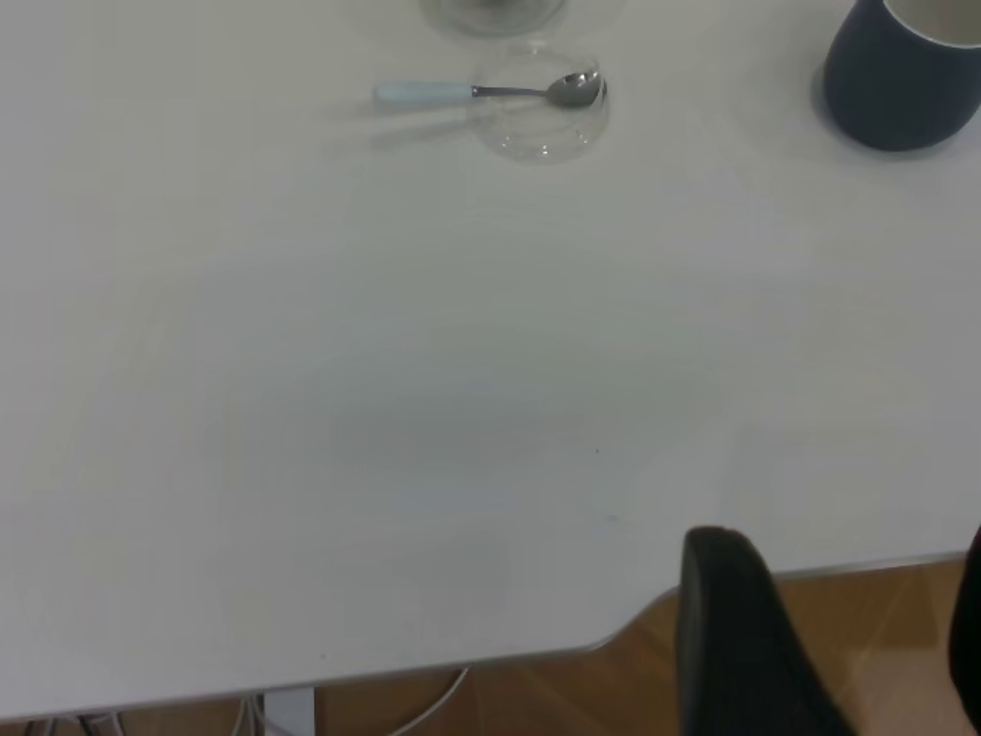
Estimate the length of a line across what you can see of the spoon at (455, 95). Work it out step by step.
Actual size ≈ 14.0 cm
Opposite edges: (376, 100), (601, 88)
Size in pixels = √((601 - 376)² + (100 - 88)²) = 225 px
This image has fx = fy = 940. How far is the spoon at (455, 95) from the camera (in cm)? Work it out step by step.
Depth = focal length × actual size / size in pixels = 940 × 14.0 / 225 = 58.5 cm
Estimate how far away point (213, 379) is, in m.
0.505
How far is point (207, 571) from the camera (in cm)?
46.4
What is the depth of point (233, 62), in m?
0.592
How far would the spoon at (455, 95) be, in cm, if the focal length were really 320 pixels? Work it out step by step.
Depth = focal length × actual size / size in pixels = 320 × 14.0 / 225 = 19.9 cm
